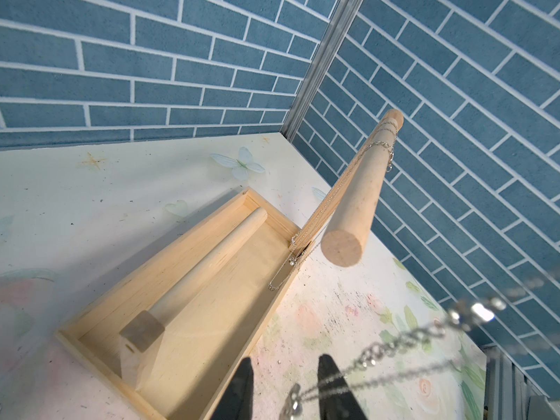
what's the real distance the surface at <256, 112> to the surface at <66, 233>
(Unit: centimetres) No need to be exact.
45cm
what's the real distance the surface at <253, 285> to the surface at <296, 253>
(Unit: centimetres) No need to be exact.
10cm
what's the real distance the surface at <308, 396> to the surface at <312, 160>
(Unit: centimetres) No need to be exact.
56cm
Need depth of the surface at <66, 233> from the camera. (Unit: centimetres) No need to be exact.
28cm
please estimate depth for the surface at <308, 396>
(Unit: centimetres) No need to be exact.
28cm
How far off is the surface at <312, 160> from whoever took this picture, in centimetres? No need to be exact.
71cm
